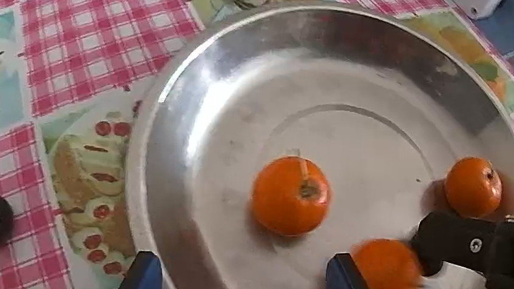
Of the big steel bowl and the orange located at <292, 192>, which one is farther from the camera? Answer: big steel bowl
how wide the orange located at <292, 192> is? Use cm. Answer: 4
